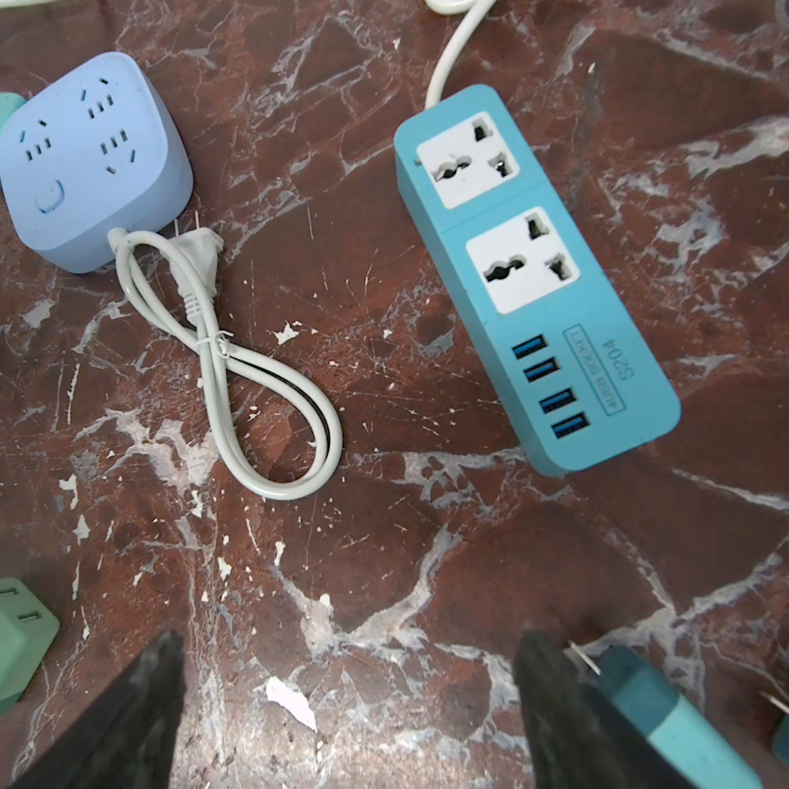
quick check: gripper to the left of the blue socket block at pixel <590, 401>?
(A) Yes (B) No
(A)
Which vertical direction in the image should the gripper move in to line up with the blue socket block at pixel <590, 401>?
(A) down (B) up
(B)
Would moving the gripper ahead by 200 mm carry its fingertips past the blue socket block at pixel <590, 401>?
(A) Yes (B) No
(A)
